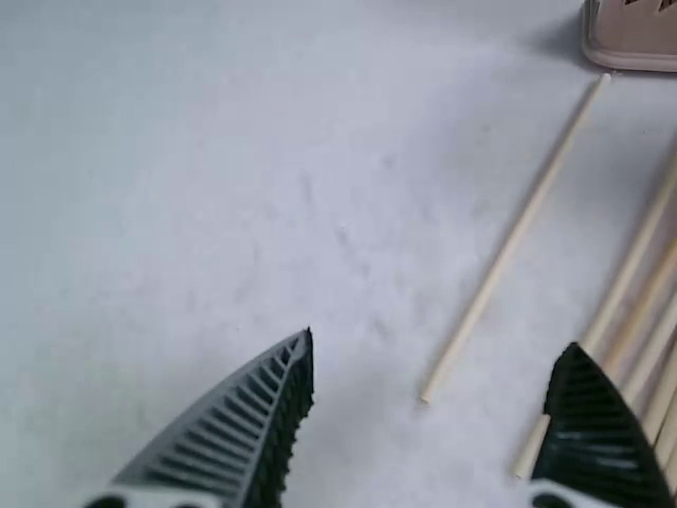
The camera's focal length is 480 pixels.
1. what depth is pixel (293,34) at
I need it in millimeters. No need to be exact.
Around 334 mm.
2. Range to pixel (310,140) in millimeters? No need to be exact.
Around 278 mm.
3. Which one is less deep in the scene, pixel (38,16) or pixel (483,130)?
Pixel (483,130).
